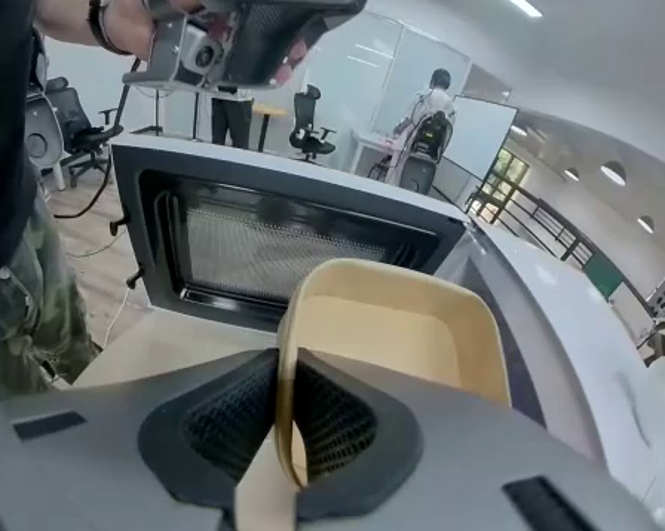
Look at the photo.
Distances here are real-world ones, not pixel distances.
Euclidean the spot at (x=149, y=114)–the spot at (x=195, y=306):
440 cm
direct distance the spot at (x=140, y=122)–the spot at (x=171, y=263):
450 cm
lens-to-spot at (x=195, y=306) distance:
29 cm
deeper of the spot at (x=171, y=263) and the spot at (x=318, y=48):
the spot at (x=318, y=48)
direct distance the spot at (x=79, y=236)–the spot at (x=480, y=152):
409 cm
